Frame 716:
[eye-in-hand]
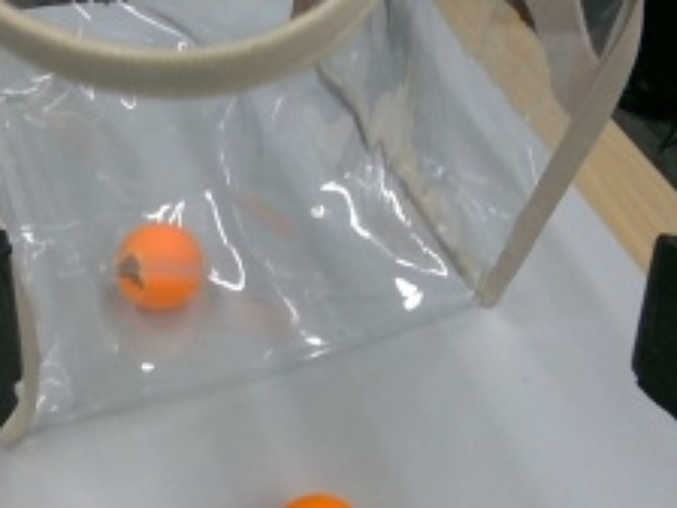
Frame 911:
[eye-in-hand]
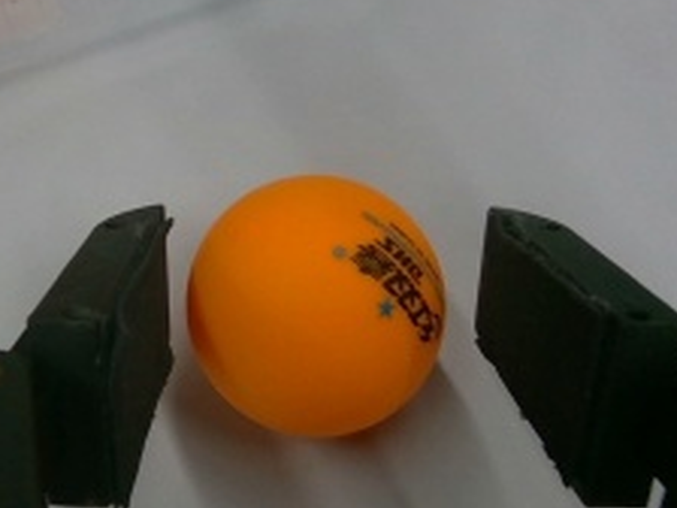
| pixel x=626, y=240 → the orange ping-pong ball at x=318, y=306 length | 0.081 m |
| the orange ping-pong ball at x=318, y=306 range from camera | 0.084 m |
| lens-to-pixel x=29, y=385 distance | 0.060 m |
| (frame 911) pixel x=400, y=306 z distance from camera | 0.087 m |
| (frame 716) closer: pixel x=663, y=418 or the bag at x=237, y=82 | the bag at x=237, y=82 |
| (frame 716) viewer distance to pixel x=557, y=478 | 0.310 m |
